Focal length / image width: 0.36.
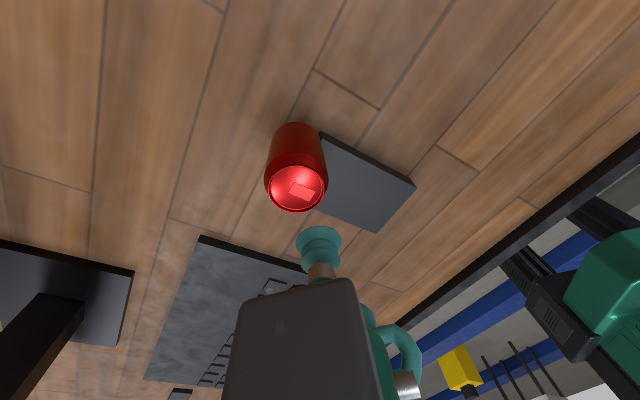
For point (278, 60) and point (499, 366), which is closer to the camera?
point (278, 60)

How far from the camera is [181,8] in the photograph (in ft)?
0.802

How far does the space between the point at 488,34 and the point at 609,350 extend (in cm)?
75.8

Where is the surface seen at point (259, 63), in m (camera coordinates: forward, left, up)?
(0.277, 0.068, 0.154)

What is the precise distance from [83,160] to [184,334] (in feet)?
1.394

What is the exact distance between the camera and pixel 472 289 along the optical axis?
2.226 meters

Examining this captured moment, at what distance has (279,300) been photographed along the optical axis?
0.063m

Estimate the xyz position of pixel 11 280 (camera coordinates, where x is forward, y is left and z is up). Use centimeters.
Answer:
(42.2, 52.9, -13.8)

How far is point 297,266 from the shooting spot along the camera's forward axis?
1.544 feet

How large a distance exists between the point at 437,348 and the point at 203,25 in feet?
10.520

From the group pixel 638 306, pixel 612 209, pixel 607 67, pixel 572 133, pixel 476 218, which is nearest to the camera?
pixel 607 67

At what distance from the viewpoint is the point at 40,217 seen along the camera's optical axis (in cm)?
37.1

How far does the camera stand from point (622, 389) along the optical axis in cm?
55.8

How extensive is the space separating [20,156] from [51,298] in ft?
0.941

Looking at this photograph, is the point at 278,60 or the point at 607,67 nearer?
the point at 278,60

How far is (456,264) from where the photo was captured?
1.688 ft

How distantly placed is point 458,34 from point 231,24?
247mm

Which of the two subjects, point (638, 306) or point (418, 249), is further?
point (638, 306)

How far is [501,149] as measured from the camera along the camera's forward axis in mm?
364

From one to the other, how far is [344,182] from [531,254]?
0.822 m

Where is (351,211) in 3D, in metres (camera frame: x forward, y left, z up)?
(0.372, -0.048, -0.017)

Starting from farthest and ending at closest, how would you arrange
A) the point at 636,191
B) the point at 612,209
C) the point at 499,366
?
the point at 499,366 → the point at 636,191 → the point at 612,209

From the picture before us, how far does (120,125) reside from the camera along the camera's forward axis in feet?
0.997
